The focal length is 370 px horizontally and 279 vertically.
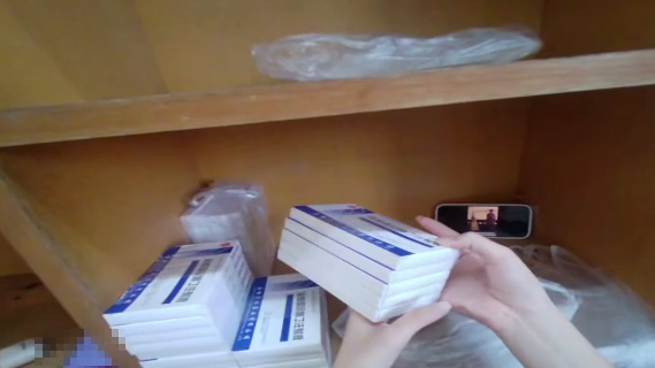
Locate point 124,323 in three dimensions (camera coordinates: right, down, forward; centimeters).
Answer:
(-15.8, 14.4, 28.2)

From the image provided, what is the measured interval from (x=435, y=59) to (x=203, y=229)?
0.358 meters

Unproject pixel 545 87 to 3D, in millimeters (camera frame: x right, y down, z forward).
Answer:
(128, -74, 228)

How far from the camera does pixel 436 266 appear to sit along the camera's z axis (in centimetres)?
27.9

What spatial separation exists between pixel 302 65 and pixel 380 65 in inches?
2.43

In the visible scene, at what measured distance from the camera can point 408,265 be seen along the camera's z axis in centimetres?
25.2

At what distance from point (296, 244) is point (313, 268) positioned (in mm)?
35

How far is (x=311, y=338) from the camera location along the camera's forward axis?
311 mm

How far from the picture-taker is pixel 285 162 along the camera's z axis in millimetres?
617

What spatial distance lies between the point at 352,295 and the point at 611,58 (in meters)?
0.259

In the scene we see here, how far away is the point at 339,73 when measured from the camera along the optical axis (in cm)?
33.0

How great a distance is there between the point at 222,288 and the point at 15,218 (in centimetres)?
16.1

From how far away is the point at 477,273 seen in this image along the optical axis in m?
0.306

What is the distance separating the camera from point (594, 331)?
35.2 centimetres

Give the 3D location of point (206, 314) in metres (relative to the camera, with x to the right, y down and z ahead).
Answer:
(-0.097, 0.138, 0.285)

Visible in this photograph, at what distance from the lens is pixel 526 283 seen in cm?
25.4

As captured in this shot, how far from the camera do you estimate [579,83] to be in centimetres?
22.8
